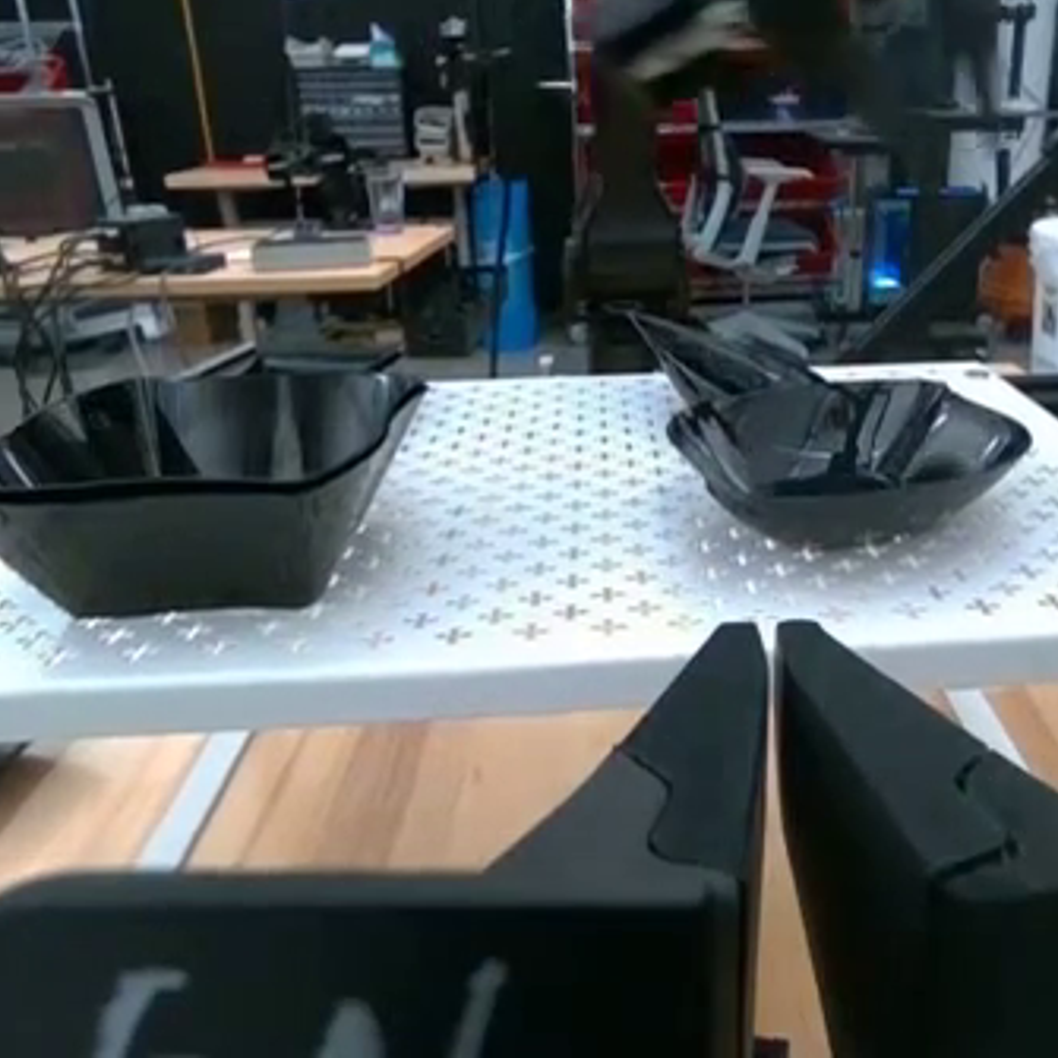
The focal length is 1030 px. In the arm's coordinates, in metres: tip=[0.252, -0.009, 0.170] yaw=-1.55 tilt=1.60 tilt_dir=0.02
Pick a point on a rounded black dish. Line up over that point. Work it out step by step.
Rounded black dish: at (857, 453)
Going straight down, the gripper lands at: (766, 1042)
Gap right in the image ≈ 0.038 m
Gap up in the image ≈ 0.173 m
Image right, in the arm's axes = (cos(yaw), sin(yaw)) = (cos(-1.55), sin(-1.55)) = (0.021, -1.000)
Image up, in the arm's axes = (-sin(yaw), cos(yaw)) = (1.000, 0.021)
Move = gap right × image right + gap up × image up = 0.038 × (0.021, -1.000) + 0.173 × (1.000, 0.021) = (0.174, -0.034) m
Goal = tip + move = (0.252, -0.009) + (0.174, -0.034) = (0.426, -0.043) m
Distance to move = √(0.174² + (-0.034)²) = 0.177 m
Lined up to begin with (within 0.02 m)? 0.177 ≥ 0.02, so no
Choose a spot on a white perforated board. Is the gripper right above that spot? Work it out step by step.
White perforated board: at (551, 566)
Going straight down, the gripper lands at: (766, 1042)
Gap right in the image ≈ -0.041 m
Gap up in the image ≈ 0.127 m
Image right, in the arm's axes = (cos(yaw), sin(yaw)) = (cos(-1.55), sin(-1.55)) = (0.021, -1.000)
Image up, in the arm's axes = (-sin(yaw), cos(yaw)) = (1.000, 0.021)
Move = gap right × image right + gap up × image up = -0.041 × (0.021, -1.000) + 0.127 × (1.000, 0.021) = (0.126, 0.044) m
Goal = tip + move = (0.252, -0.009) + (0.126, 0.044) = (0.378, 0.035) m
Distance to move = √(0.126² + 0.044²) = 0.133 m
Lined up (within 0.02 m)? 0.133 ≥ 0.02, so no
